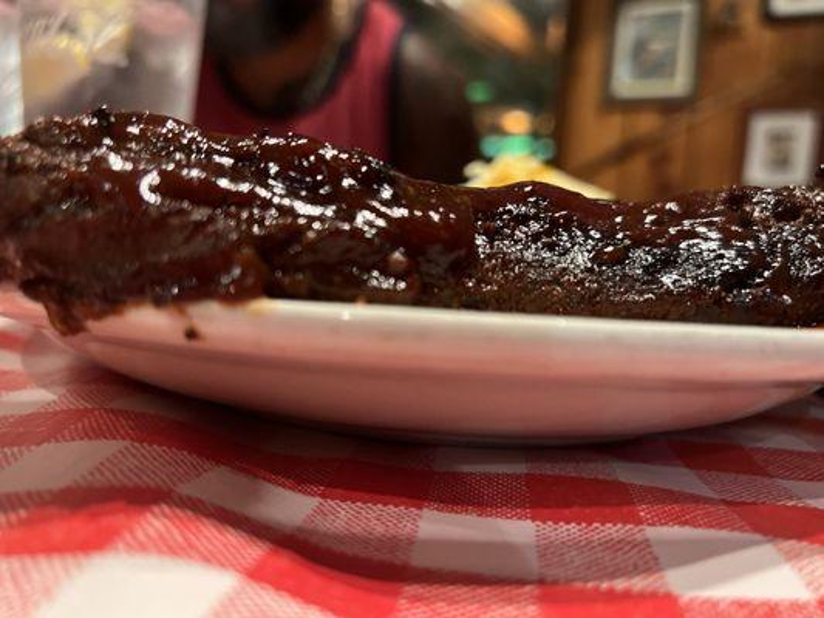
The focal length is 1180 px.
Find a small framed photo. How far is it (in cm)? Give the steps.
Location: (781, 147)
Endpoints: (752, 183), (812, 110)
Apparent span = sqrt((812 - 752)**2 + (183 - 110)**2) = 94 px
Actual span ~ 27.0 cm
Depth = focal length * actual span / apparent span = 1180 * 27.0 / 94 = 338.9 cm
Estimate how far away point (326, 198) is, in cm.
143.7
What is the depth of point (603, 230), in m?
1.475
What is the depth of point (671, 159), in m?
3.476
